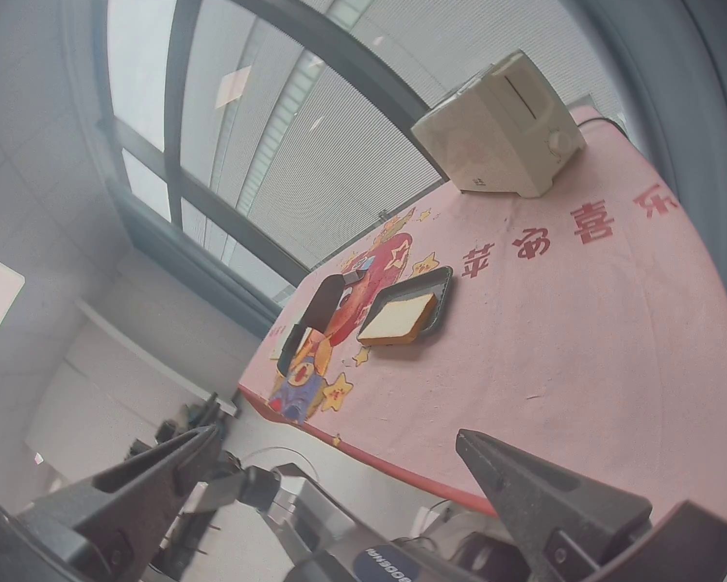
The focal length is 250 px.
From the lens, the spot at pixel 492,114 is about 238 mm away.
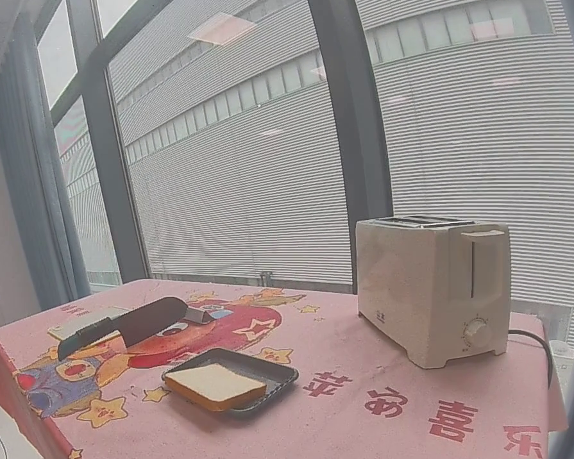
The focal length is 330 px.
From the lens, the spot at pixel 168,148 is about 1530 mm away.
